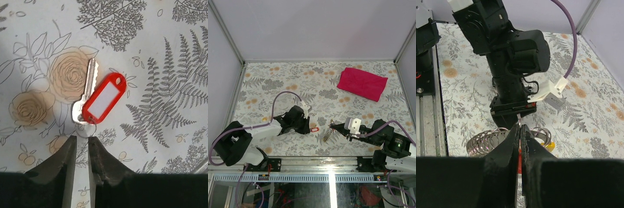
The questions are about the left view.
(1) Guess how far the red tag near column 104, row 97 is from the lens.
Options: 15.5 cm | 26.6 cm | 45.9 cm
Solution: 15.5 cm
(2) Is it a move to the right to line the TCP up with the red tag near column 104, row 97?
Options: No | Yes
Solution: Yes
